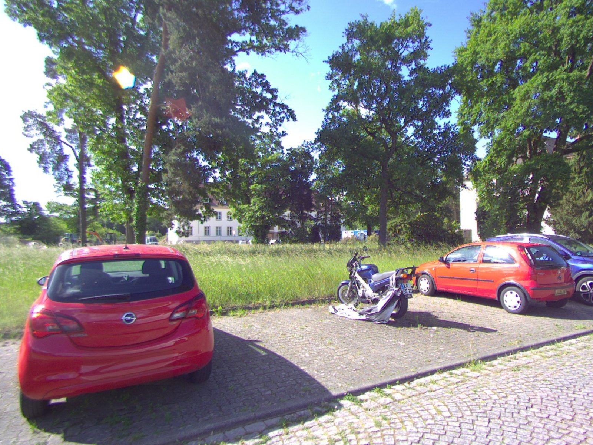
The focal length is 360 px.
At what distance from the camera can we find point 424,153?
24363 millimetres

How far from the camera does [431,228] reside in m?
33.1

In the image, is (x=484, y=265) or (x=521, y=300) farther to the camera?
(x=484, y=265)

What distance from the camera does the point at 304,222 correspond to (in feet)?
160

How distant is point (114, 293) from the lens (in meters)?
5.52

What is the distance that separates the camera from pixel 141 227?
24.7 m

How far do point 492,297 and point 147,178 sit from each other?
23.6 metres

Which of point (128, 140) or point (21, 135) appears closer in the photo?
point (128, 140)

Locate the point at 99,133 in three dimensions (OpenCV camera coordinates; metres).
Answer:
(-14.63, -6.36, 28.25)

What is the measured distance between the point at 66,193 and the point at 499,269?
149ft

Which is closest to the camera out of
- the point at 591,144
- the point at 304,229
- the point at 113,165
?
the point at 113,165

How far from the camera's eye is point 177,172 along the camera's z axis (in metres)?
21.0

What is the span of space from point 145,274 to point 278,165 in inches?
1906

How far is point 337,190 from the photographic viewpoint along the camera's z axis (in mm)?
28997

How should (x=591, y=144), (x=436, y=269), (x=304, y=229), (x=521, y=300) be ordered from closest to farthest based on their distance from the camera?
(x=521, y=300) → (x=436, y=269) → (x=591, y=144) → (x=304, y=229)

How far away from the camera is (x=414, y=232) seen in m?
34.8

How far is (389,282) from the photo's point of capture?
21.5 ft

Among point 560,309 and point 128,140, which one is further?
point 128,140

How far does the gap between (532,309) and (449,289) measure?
1812 millimetres

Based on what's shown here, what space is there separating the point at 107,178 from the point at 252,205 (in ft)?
80.9

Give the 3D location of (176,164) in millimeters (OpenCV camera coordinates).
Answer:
(-6572, -3105, 20713)

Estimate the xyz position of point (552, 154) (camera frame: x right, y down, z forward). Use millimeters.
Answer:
(19405, -4992, 26483)

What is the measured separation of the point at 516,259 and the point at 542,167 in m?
22.0
